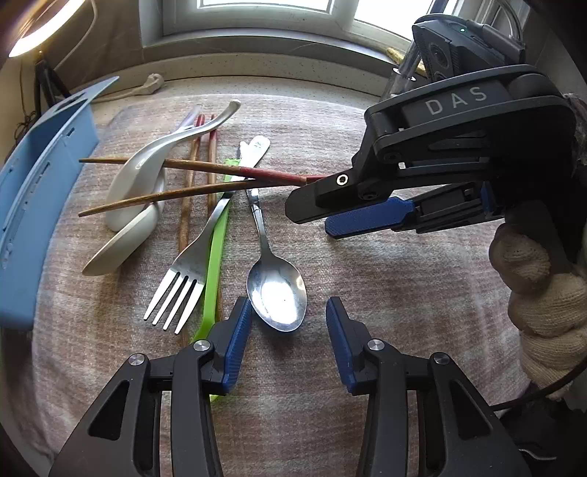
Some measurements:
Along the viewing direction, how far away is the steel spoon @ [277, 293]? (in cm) Close to 12.9 centimetres.
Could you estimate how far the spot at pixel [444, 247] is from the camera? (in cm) The spot at pixel [444, 247] sits about 16.5 centimetres away.
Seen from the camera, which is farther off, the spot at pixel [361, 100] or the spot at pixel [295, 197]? The spot at pixel [361, 100] sits farther back.
